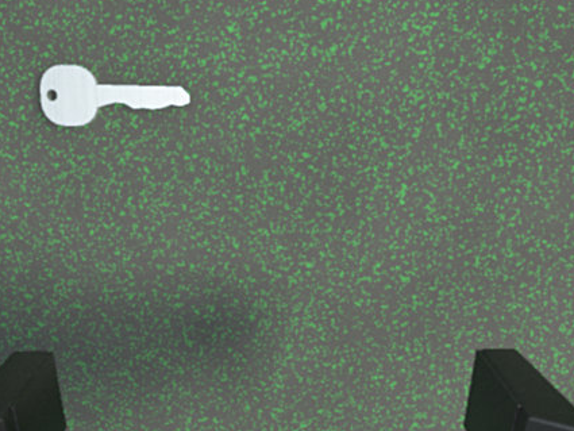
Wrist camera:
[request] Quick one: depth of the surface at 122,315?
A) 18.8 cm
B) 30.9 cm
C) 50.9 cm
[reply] A) 18.8 cm
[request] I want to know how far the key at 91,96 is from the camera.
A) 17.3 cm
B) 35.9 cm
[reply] A) 17.3 cm
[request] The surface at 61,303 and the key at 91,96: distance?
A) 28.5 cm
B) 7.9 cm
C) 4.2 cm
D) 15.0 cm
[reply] B) 7.9 cm
